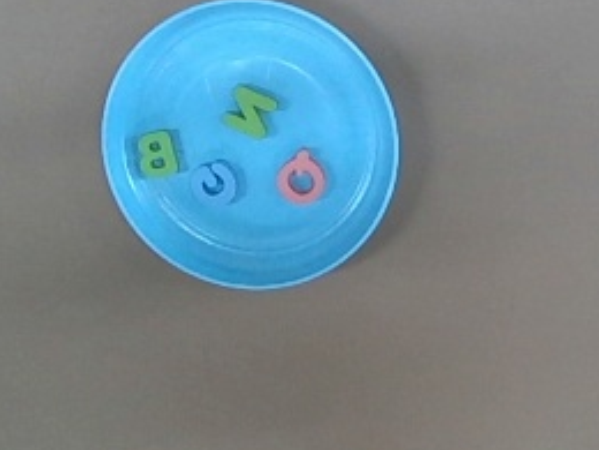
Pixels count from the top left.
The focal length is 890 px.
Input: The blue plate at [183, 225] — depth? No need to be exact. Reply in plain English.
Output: Measured from the camera, the blue plate at [183, 225] is 0.64 m away.
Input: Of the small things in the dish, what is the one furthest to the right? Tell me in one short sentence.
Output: It is a pink letter Q.
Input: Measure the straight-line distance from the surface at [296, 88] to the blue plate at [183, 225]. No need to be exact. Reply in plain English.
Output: The distance from the surface at [296, 88] to the blue plate at [183, 225] is 0.13 m.
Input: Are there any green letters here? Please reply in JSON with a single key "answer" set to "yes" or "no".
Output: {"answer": "yes"}
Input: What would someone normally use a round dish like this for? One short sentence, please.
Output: It is normally used for holding or serving food.
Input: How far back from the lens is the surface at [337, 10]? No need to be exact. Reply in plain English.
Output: The distance from the camera to the surface at [337, 10] is 0.59 m.
